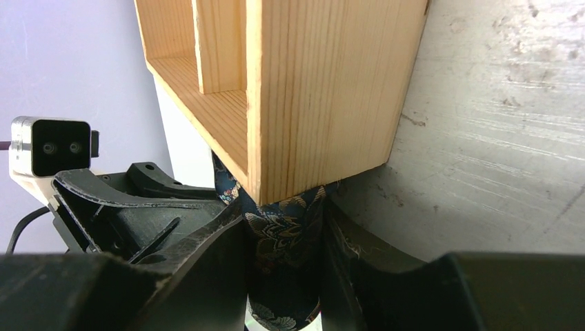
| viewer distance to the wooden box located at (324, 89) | 77 mm |
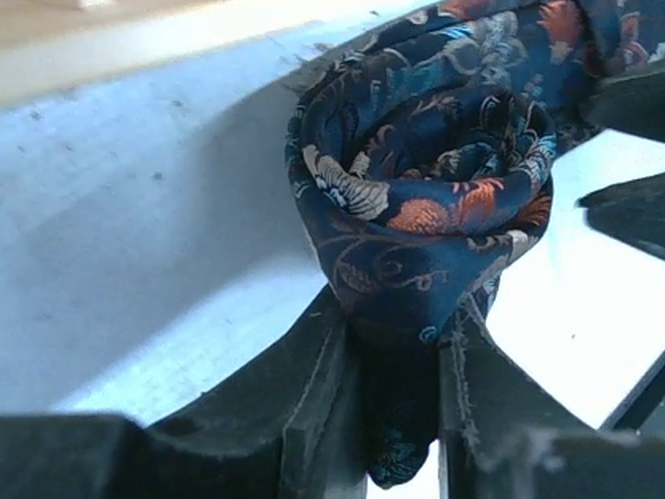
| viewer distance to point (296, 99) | 166 mm |
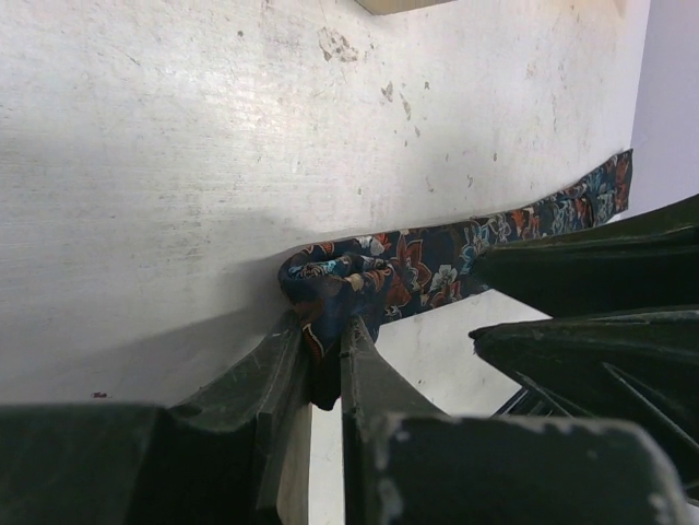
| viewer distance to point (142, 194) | 123 mm |
